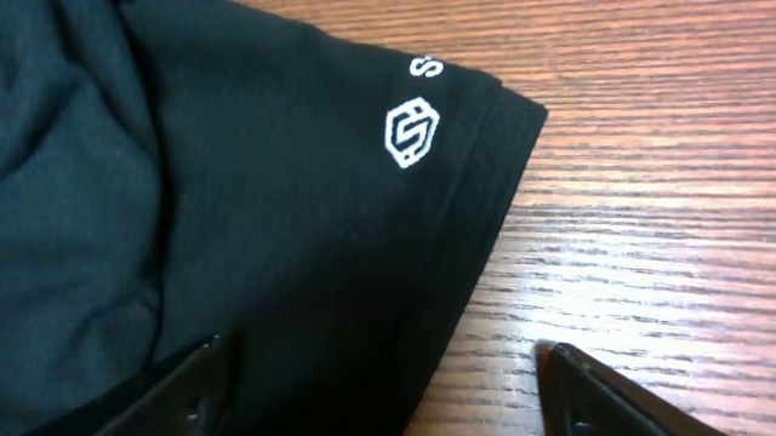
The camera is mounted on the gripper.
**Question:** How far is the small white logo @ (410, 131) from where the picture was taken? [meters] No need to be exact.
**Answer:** 0.11 meters

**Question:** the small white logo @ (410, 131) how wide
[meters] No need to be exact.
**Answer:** 0.02 meters

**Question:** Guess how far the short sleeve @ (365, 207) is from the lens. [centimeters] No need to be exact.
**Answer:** 11 centimeters

